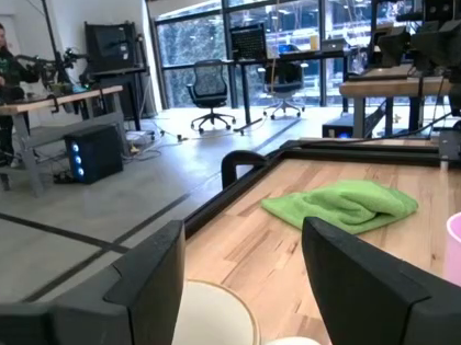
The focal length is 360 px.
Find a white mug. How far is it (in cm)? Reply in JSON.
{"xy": [216, 333], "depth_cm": 18.3}
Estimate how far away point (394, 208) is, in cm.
46.9
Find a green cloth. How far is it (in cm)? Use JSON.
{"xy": [357, 205], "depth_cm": 46.3}
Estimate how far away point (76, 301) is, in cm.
5.9
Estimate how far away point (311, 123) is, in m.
4.568
